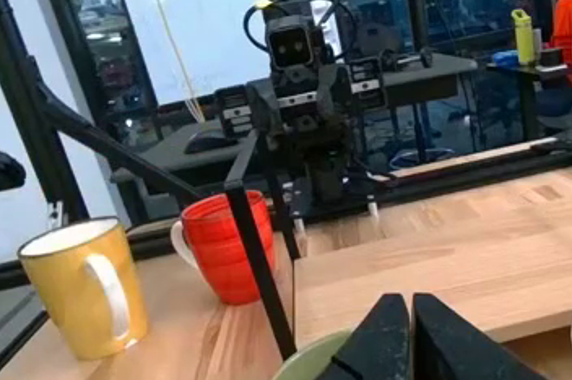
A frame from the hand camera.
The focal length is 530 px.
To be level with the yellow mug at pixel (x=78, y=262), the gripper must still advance 0.328 meters.
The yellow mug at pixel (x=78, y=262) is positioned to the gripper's left.
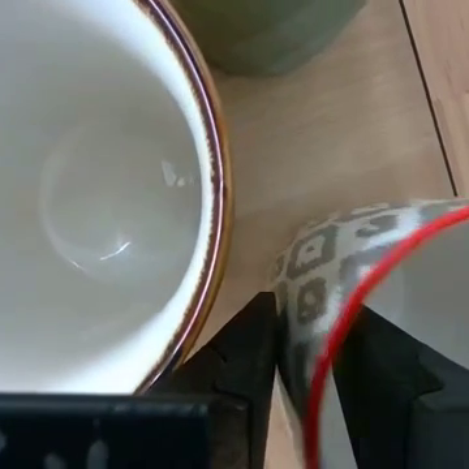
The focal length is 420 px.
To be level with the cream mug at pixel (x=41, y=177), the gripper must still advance 0.071 meters.
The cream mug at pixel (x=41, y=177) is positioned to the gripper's left.
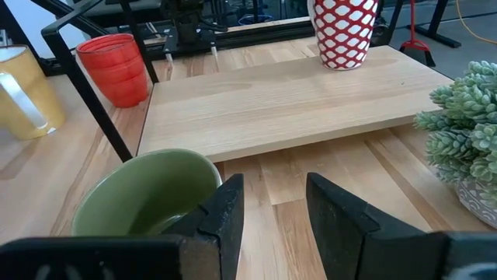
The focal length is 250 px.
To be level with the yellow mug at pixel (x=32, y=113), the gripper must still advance 0.247 meters.
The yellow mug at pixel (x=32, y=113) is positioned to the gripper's left.
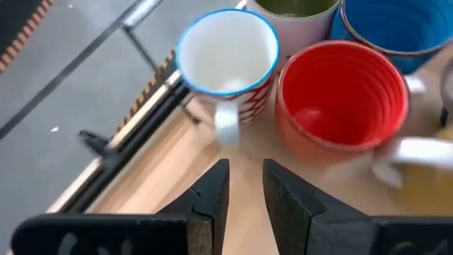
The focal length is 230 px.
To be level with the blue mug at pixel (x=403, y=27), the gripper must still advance 0.132 meters.
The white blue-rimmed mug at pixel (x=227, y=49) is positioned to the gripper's left.
